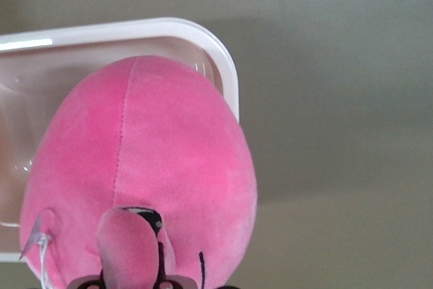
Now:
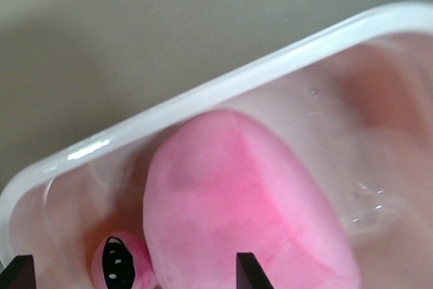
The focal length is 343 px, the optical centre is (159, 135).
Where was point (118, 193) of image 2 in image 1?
[10, 94]
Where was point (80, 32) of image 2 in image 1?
out of view
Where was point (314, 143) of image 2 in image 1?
hidden
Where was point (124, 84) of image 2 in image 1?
[36, 8]
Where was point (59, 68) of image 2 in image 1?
out of view
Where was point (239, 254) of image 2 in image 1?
on the gripper
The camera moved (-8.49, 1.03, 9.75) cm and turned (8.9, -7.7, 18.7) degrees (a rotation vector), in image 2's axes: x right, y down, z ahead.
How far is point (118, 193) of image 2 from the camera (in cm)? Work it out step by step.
Match in image 1: (10, 94)
Lens distortion: small
With the camera's turn undone = (10, 94) rotated by (-8.9, 7.7, -18.7) degrees = (64, 188)
Parallax in x = 64 - 118 = -54 px
Pixels from centre = 64 - 159 = -95 px
Depth = (focal length · move right - pixels from centre · move ahead) / parallax = (343 · (-8.49) - (-95) · 9.75) / (-54) = (-2912.07 - (-926.25)) / (-54) = -1985.82 / (-54) = 36.8 cm
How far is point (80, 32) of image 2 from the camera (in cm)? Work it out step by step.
Match in image 1: out of view, so can't triangulate
Depth by eye ≈ 33.2 cm
